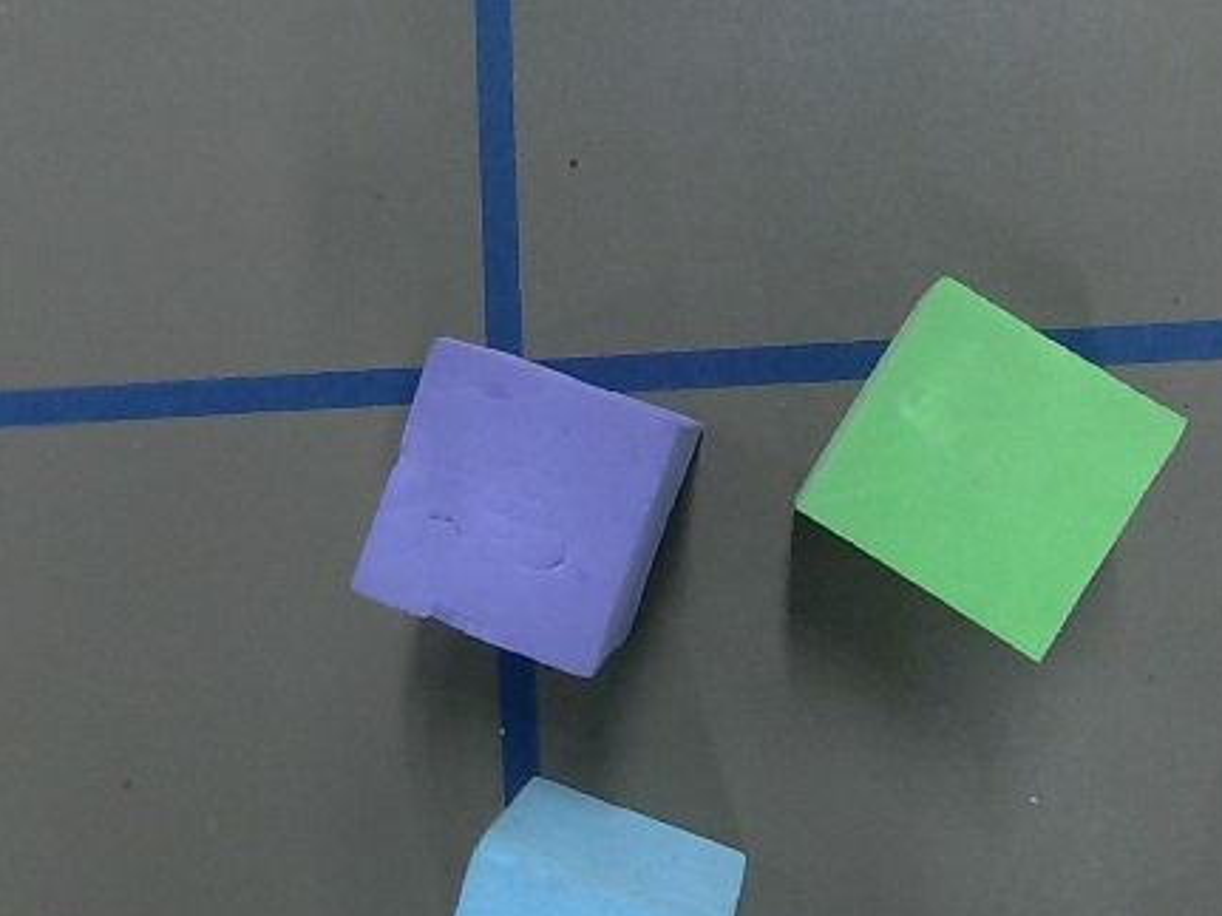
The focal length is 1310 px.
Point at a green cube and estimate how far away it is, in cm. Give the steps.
Pixel: (990, 460)
Edge pixels: (865, 388), (1114, 542)
Apparent span = sqrt((1114 - 865)^2 + (542 - 388)^2) = 293 px
Physical span: about 6.1 cm
Distance from the camera = focal length * physical span / apparent span = 1310 * 6.1 / 293 = 27.3 cm
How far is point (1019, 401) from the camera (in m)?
0.28
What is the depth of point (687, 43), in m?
0.35
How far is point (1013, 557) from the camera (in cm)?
27.7
